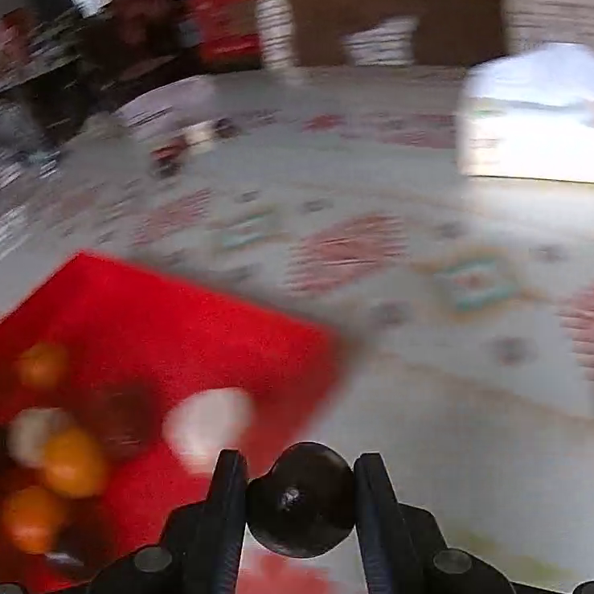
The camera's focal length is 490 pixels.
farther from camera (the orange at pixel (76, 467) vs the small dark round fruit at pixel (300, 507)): orange
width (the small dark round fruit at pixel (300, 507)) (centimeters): 2.8
